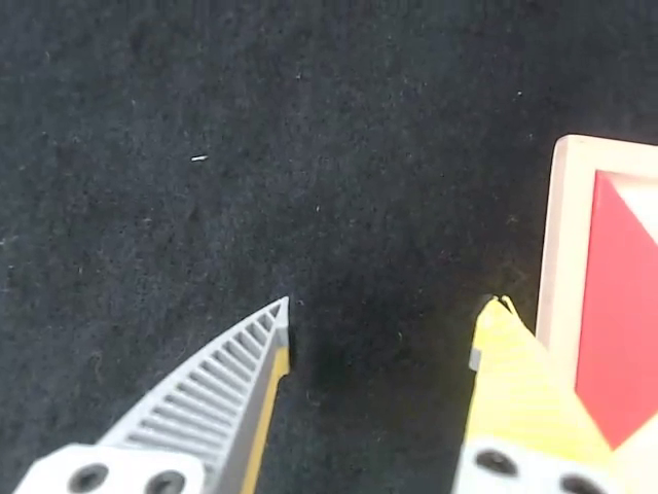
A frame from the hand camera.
In camera coordinates, the spot at (304,26) has a depth of 15.1 centimetres.
Looking through the camera, the tray @ (559,236) is about 14.6 centimetres away.
The spot at (327,248) sits 14.7 centimetres from the camera.
Taking depth into account, the tray @ (559,236) and the spot at (203,49) are 12.6 centimetres apart.
From the look of it, the spot at (404,356) is 14.7 centimetres from the camera.
